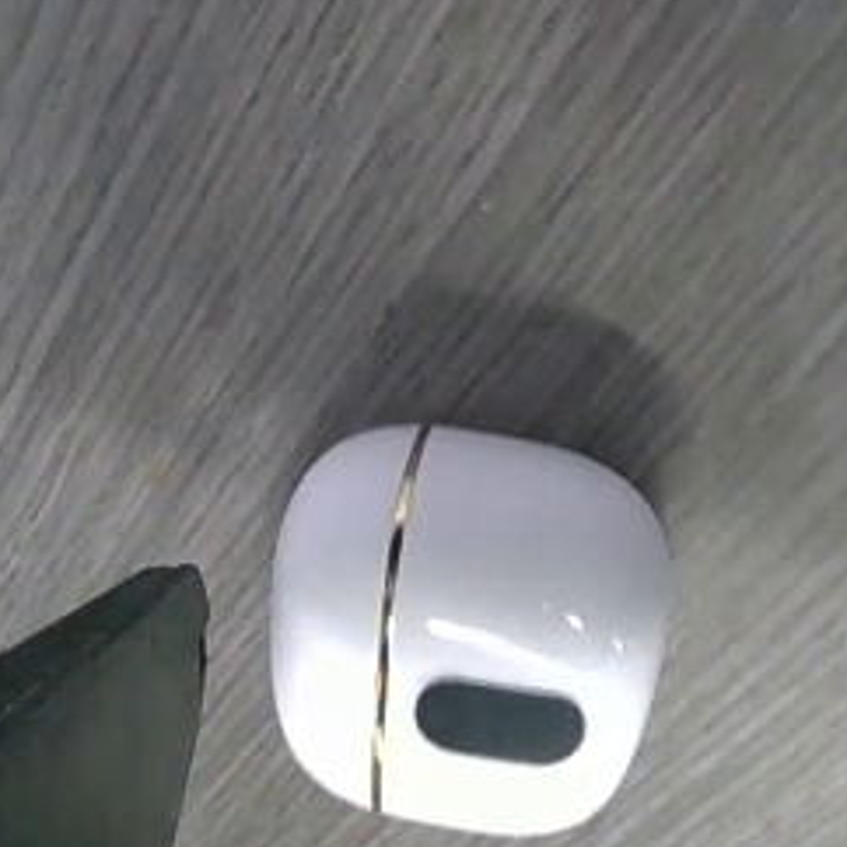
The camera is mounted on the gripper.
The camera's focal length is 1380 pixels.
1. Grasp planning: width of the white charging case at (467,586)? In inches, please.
1.7
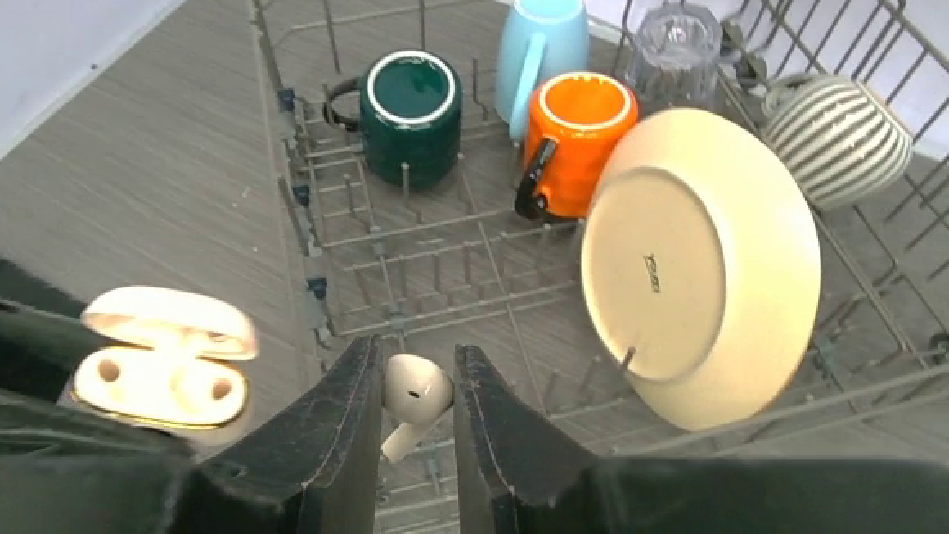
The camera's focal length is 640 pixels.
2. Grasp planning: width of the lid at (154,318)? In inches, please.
0.8
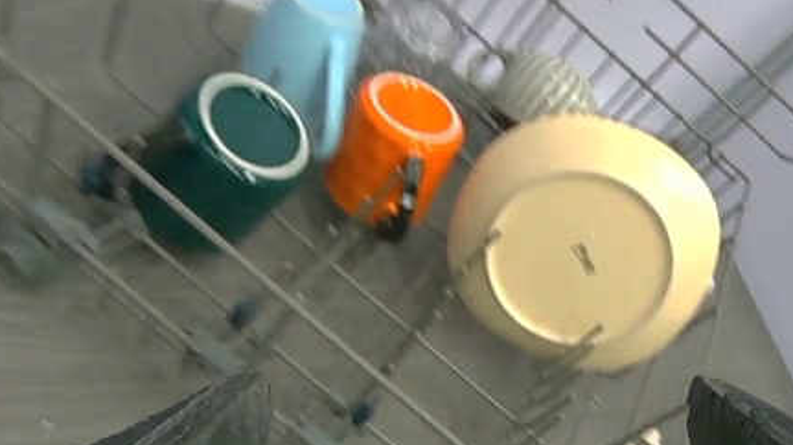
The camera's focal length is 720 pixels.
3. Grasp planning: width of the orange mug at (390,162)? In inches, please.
3.1
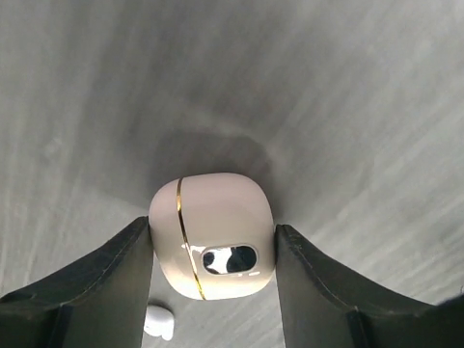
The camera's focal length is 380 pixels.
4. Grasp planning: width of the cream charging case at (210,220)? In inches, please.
1.7
